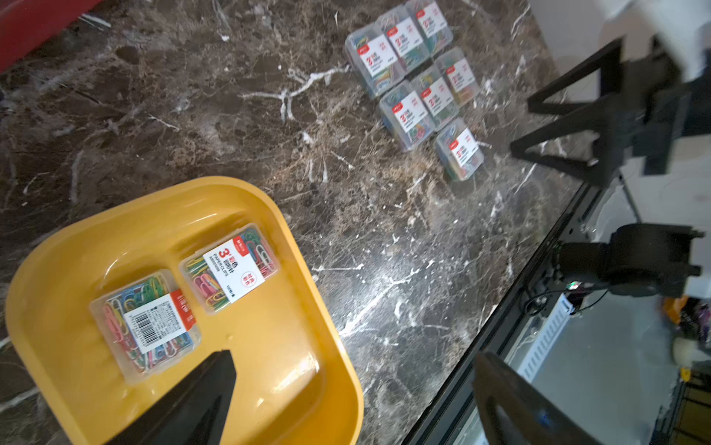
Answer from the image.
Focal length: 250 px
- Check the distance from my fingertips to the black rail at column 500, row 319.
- 376 mm
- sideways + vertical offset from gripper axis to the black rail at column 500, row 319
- right 228 mm, down 209 mm
